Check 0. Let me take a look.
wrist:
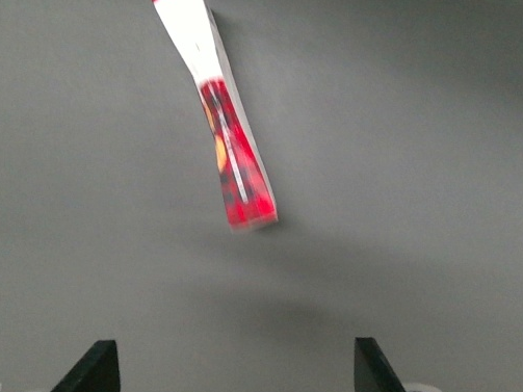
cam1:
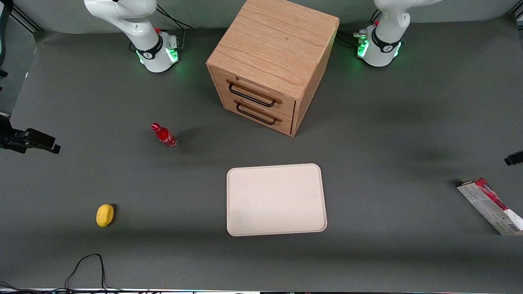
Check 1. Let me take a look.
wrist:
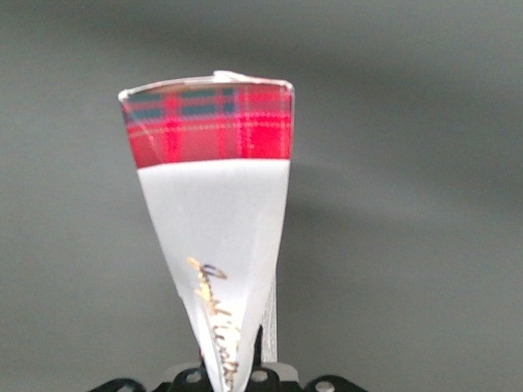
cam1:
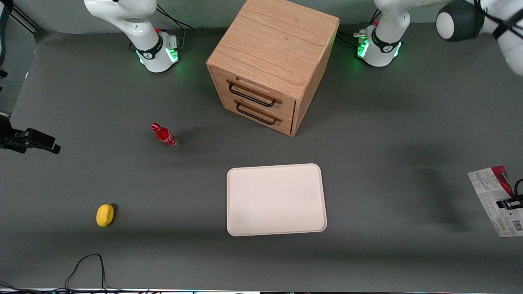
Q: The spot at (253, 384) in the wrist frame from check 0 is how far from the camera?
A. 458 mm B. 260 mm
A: A.
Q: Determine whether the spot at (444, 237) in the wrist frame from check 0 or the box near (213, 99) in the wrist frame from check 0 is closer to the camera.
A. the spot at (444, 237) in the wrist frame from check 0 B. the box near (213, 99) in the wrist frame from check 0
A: B.
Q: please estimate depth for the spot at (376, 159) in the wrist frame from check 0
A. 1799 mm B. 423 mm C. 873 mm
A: B.
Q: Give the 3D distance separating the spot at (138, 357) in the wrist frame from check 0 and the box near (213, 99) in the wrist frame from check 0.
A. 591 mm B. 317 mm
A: B.
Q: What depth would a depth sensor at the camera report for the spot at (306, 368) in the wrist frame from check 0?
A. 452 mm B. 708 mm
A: A.
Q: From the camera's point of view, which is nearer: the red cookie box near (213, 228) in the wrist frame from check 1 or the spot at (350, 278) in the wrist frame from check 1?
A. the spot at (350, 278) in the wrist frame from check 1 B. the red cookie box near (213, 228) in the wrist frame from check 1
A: B.
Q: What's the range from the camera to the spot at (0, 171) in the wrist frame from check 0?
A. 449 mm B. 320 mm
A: A.
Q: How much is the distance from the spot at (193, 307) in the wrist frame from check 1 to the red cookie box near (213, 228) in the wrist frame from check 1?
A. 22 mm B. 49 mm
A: A.
